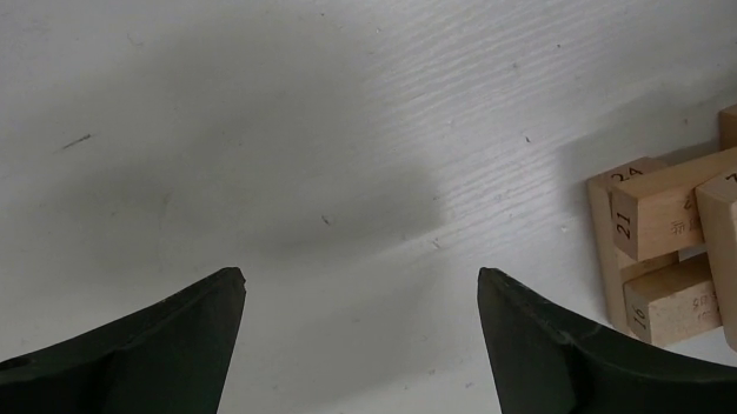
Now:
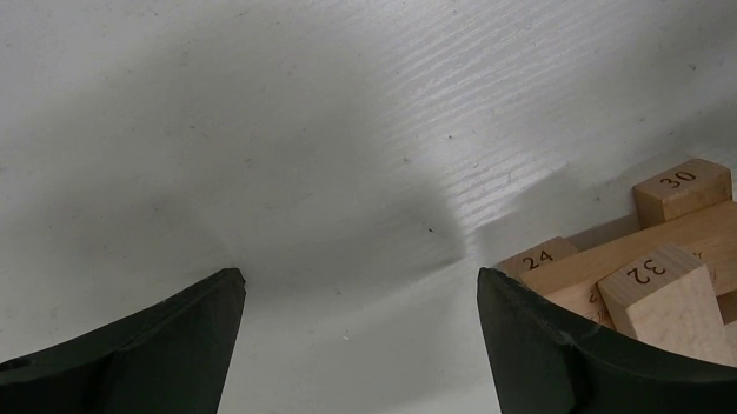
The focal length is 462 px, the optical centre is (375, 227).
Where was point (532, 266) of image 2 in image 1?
[622, 179]
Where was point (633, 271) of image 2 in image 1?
[733, 175]
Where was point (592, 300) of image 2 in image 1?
[687, 206]
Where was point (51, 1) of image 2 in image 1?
out of view
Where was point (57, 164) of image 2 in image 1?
[191, 41]
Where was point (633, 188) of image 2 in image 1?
[721, 113]
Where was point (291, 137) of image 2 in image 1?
[413, 31]
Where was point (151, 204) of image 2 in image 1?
[272, 90]
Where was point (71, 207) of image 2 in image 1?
[197, 87]
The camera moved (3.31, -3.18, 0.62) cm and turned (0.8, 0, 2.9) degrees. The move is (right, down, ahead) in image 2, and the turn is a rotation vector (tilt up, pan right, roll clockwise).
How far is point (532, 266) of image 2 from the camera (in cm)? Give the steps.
In image 1: (622, 179)
Lens distortion: small
Without the rotation = (622, 179) rotated by (-0.8, 0, -2.9) degrees = (619, 173)
Shift in y = 173 − 266 = -93 px
Pixels from centre = 173 − 227 = -54 px
Depth = (focal length × move down − pixels from centre × move ahead) ÷ shift = (462 × (-3.18) − (-54) × 0.62) ÷ (-93) = (-1469.16 − (-33.48)) ÷ (-93) = -1435.68 ÷ (-93) = 15.4 cm
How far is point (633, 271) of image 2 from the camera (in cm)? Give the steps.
In image 1: (733, 175)
Lens distortion: small
Without the rotation = (733, 175) rotated by (-0.8, 0, -2.9) degrees = (729, 164)
Shift in y = 164 − 271 = -107 px
Pixels from centre = 164 − 227 = -63 px
Depth = (focal length × move down − pixels from centre × move ahead) ÷ shift = (462 × (-3.18) − (-63) × 0.62) ÷ (-107) = (-1469.16 − (-39.06)) ÷ (-107) = -1430.1 ÷ (-107) = 13.4 cm
